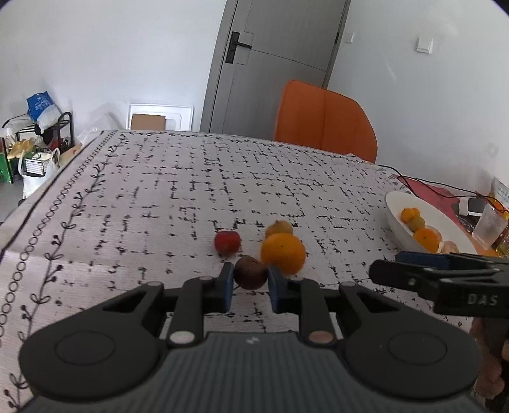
Input: Reading the scene right to left like a line of text, which comes first, the brown fruit at (417, 222) or the dark reddish fruit at (226, 241)?
Output: the brown fruit
Input: If a sheet slid horizontally across the camera's lens and covered the dark reddish fruit at (226, 241) before the brown fruit at (417, 222), which side did it come in from, right or left?
Output: left
Input: With view-space z negative in front of the camera, would the brown fruit at (417, 222) or the dark reddish fruit at (226, 241) have a z of greater magnitude? Answer the dark reddish fruit at (226, 241) or the brown fruit at (417, 222).
Output: the brown fruit
Input: Towing the dark reddish fruit at (226, 241) and the brown fruit at (417, 222) away from the lens together, is the dark reddish fruit at (226, 241) the trailing one?
Output: yes
